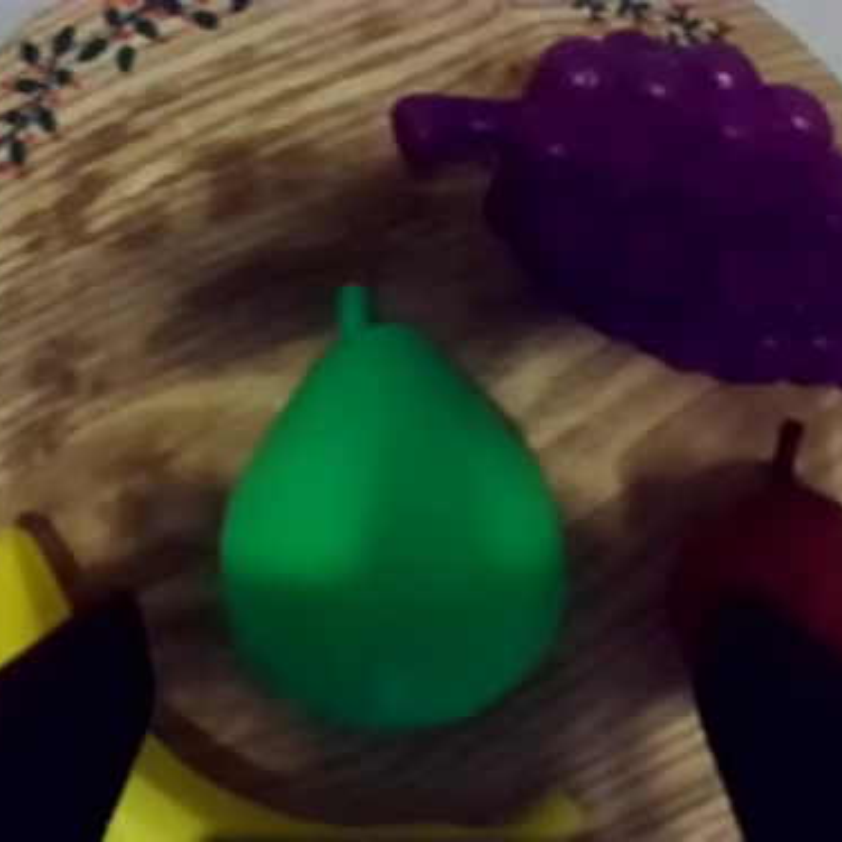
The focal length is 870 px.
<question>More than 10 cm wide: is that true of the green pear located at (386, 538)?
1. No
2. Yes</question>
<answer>1</answer>
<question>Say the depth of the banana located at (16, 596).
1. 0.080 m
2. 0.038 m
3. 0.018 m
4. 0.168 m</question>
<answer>4</answer>
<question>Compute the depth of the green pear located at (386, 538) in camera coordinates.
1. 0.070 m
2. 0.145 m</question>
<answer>2</answer>
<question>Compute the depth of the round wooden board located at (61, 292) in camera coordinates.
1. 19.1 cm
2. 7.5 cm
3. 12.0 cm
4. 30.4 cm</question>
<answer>1</answer>
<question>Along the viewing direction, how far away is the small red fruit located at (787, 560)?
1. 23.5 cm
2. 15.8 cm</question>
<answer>2</answer>
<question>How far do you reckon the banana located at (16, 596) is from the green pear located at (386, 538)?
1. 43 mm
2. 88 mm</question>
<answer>2</answer>
